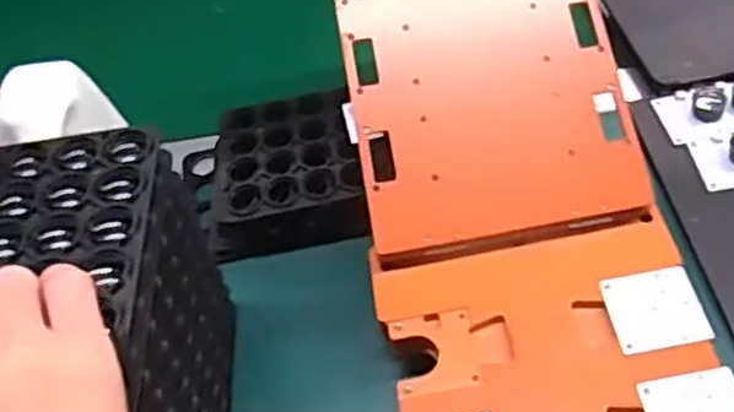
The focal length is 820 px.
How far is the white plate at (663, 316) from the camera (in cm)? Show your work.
Opposite edges: (609, 320), (700, 302)
True size ~ 4.9 cm
Size in pixels = sqrt((700 - 609)**2 + (320 - 302)**2) = 93 px
Depth = focal length * true size / size in pixels = 820 * 4.9 / 93 = 43.2 cm
